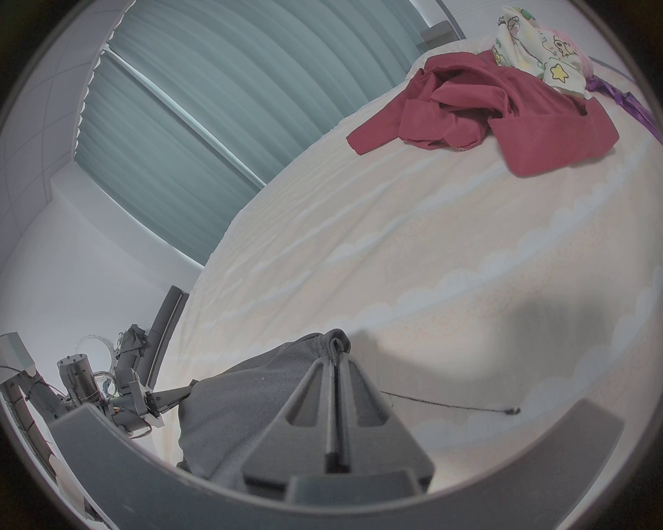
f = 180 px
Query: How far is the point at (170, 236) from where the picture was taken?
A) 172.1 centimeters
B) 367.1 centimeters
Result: A)
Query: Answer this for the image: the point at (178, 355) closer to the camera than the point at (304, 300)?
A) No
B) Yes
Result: A)
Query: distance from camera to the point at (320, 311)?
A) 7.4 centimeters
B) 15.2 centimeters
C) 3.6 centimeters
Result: B)
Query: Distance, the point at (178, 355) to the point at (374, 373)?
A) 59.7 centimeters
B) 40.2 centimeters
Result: A)
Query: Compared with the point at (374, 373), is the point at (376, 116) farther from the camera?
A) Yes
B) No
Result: A)
